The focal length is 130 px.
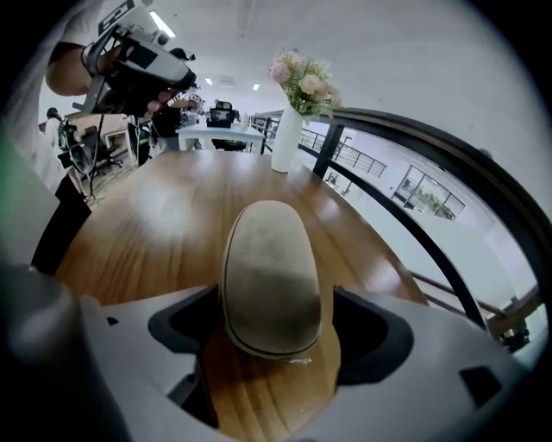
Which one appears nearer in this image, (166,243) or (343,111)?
(166,243)

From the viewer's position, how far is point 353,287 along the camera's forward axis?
0.473ft

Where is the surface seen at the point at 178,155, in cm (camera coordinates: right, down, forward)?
(-33.8, -23.9, 36.6)

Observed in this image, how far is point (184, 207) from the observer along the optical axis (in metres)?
0.183

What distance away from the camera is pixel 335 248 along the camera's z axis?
190 mm

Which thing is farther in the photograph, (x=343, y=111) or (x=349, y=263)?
(x=343, y=111)

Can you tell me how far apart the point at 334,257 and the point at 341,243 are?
0.124 ft

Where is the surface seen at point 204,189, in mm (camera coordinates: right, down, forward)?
(-137, -68, 234)

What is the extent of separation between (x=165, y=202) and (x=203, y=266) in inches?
5.87

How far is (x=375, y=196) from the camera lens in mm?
318

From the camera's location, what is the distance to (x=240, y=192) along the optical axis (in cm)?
25.3

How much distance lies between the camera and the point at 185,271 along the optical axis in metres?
0.114

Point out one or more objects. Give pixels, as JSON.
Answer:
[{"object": "case", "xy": [272, 277]}]

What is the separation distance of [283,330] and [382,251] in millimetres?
236

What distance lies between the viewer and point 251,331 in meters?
0.078

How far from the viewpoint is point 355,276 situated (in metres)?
0.157

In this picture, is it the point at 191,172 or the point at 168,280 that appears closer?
the point at 168,280

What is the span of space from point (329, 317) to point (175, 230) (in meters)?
0.209
